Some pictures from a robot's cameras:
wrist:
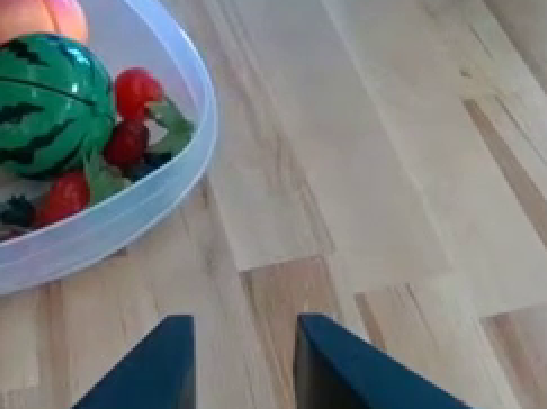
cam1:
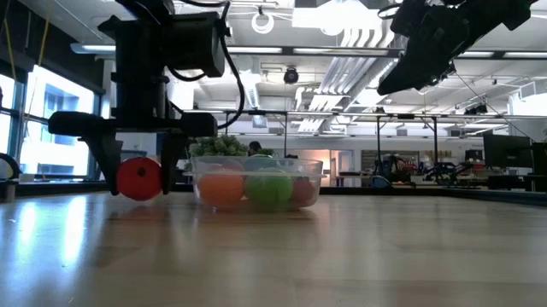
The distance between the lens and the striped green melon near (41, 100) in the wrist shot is 27.3 centimeters.
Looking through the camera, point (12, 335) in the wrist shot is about 28.4 centimeters away.
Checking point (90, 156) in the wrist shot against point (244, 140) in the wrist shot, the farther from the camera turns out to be point (244, 140) in the wrist shot.
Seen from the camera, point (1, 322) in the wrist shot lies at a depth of 28.6 centimeters.
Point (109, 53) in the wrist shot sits 34.1 centimeters from the camera.
